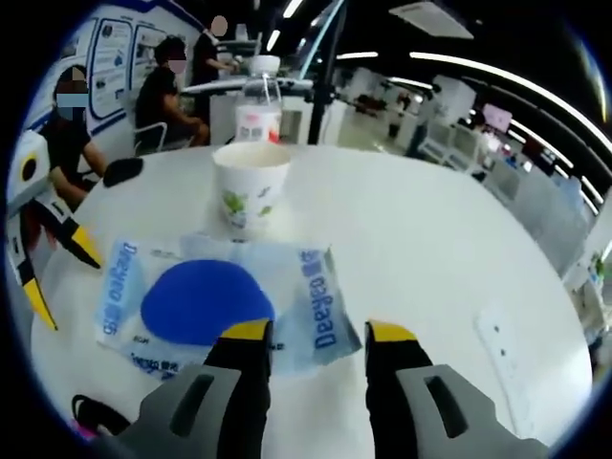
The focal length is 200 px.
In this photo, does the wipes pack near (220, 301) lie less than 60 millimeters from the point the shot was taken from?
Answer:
No
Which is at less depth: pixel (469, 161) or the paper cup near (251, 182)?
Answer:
Closer: the paper cup near (251, 182)
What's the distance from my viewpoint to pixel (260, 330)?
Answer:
Roughly 93 millimeters from the viewpoint.
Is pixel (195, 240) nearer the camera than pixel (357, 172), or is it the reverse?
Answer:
Looks like pixel (195, 240).
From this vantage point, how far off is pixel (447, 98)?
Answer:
It's about 3057 millimeters away.
